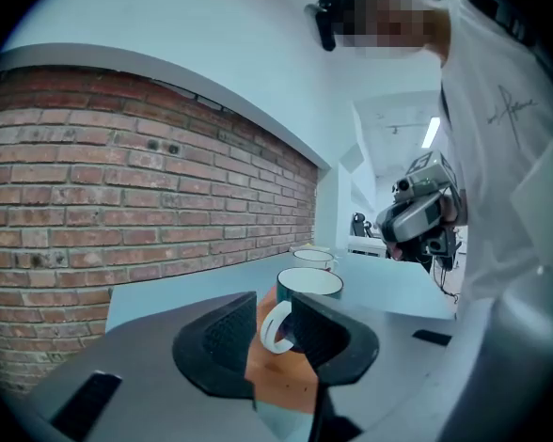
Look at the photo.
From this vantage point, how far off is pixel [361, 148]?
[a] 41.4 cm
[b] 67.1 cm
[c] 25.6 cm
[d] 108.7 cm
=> [d]
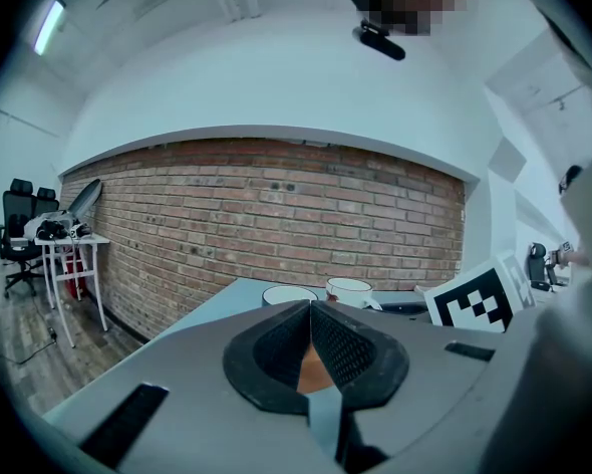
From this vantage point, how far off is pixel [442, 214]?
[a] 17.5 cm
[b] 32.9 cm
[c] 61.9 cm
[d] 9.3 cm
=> [c]
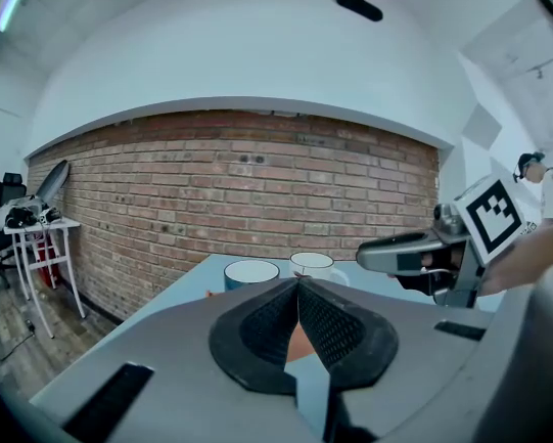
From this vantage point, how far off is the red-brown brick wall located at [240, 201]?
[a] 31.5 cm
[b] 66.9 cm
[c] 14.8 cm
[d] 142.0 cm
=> [b]
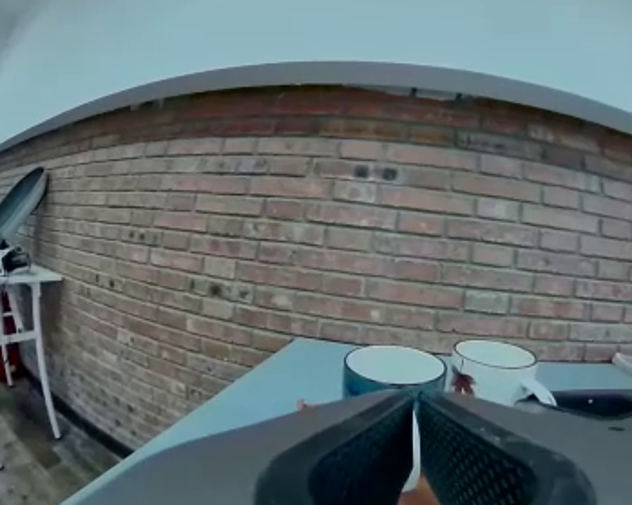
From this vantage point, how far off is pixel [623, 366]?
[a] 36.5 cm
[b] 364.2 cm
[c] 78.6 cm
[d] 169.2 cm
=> [a]
